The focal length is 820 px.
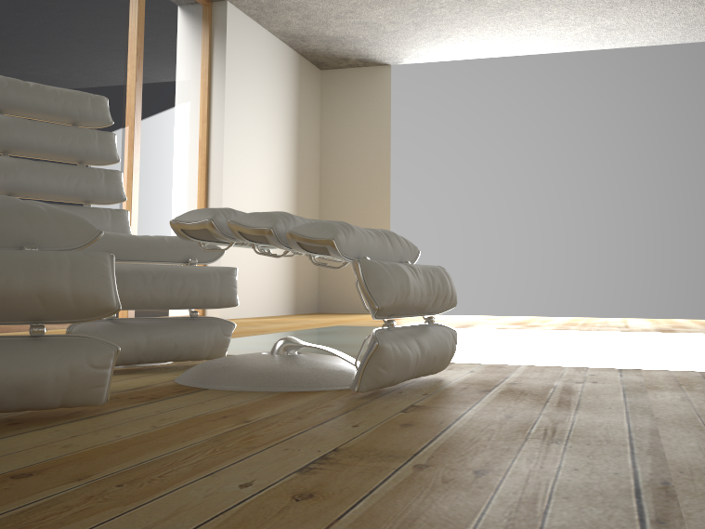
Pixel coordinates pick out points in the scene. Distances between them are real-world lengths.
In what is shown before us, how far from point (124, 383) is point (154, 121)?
12.6 ft

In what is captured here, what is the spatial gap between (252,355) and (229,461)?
100 cm

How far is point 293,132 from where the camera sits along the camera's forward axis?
7.59m

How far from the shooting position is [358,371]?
179cm

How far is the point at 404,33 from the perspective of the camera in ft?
23.0

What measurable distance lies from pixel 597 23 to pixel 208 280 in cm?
531

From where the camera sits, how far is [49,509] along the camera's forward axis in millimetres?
893

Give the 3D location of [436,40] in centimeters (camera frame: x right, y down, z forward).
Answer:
(74, -199, 722)

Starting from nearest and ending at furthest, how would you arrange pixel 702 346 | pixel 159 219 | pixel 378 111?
pixel 702 346 < pixel 159 219 < pixel 378 111

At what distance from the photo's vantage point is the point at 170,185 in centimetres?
579

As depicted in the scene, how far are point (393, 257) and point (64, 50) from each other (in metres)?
3.30

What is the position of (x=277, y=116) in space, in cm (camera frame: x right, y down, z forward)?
(-66, -130, 721)

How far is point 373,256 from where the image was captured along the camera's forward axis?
202 cm

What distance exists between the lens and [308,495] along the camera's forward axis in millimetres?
959

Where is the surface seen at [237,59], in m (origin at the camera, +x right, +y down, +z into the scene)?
(-0.91, -1.63, 6.45)

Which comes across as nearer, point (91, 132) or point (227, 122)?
point (91, 132)

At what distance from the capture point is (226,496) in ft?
3.11

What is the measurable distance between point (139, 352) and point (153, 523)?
1547mm

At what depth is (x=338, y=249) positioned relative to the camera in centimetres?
184

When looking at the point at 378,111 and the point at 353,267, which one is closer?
the point at 353,267

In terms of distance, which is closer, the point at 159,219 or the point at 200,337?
the point at 200,337

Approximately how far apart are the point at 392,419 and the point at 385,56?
21.8ft

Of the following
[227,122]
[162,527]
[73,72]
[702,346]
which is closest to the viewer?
[162,527]
